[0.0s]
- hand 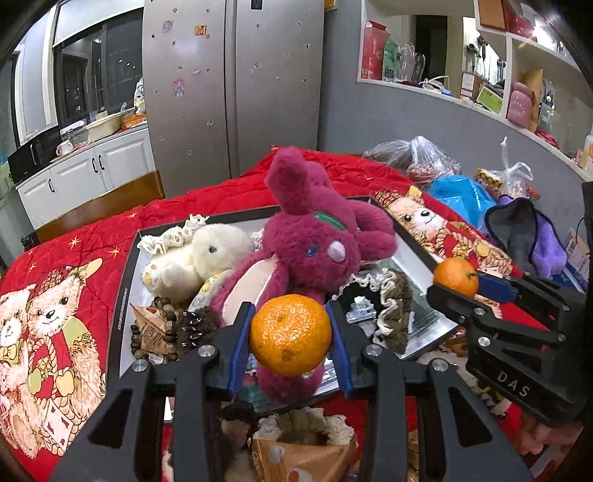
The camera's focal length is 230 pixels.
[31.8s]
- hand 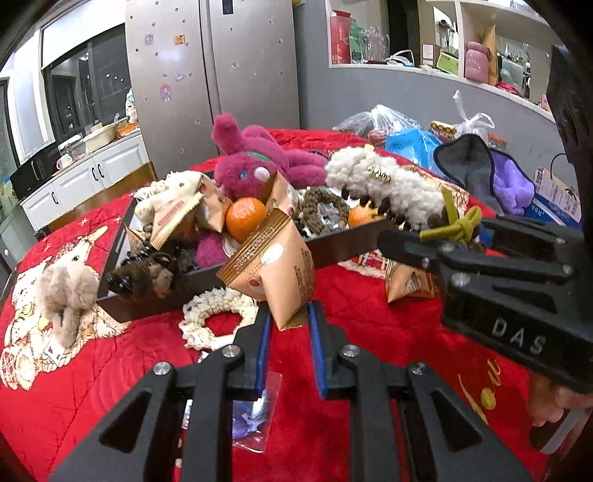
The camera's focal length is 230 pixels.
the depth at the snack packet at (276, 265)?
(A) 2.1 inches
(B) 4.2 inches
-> (B) 4.2 inches
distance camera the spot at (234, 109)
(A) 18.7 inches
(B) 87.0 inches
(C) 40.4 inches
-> (C) 40.4 inches
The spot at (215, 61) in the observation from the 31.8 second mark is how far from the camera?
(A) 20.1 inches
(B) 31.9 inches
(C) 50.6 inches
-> (B) 31.9 inches
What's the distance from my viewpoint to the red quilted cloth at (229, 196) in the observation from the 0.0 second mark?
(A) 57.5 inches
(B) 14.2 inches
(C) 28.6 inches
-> (B) 14.2 inches
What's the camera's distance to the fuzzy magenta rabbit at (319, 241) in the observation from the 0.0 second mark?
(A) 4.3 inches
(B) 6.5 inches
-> (B) 6.5 inches
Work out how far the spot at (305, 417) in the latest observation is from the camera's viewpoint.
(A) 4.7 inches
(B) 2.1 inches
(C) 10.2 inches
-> (A) 4.7 inches
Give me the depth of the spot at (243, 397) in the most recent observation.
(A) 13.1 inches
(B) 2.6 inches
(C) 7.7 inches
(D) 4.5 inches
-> (B) 2.6 inches
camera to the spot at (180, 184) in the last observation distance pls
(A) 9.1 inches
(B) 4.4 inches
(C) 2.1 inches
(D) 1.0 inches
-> (A) 9.1 inches
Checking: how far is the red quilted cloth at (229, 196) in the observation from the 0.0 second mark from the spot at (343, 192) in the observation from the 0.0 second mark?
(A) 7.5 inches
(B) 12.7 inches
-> (A) 7.5 inches
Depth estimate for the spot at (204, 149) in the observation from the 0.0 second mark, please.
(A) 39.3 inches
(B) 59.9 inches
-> (A) 39.3 inches
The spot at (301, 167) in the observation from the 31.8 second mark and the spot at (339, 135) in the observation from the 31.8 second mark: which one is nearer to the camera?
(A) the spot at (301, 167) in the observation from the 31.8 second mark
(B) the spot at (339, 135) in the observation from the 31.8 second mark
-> (A) the spot at (301, 167) in the observation from the 31.8 second mark
